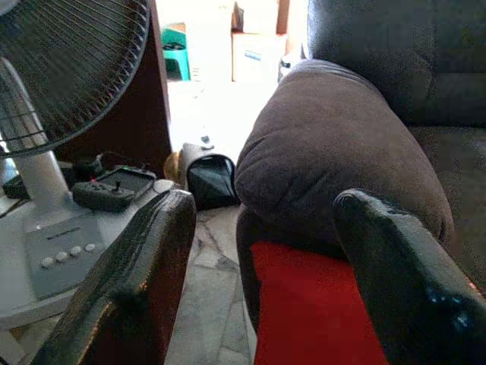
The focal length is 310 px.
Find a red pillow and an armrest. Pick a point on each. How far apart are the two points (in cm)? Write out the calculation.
Red pillow: at (319, 319), depth ≈ 32.0 cm
Armrest: at (335, 144), depth ≈ 34.2 cm
Gap in the image plane ≈ 18.7 cm
Depth gap = 34.2 − 32.0 = 2.2 cm
Distance = √(gap in the image plane² + depth gap²) = √(18.7² + 2.2²) = 18.8 cm
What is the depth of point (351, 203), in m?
0.095
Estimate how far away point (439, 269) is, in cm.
5.9
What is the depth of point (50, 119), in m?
0.348
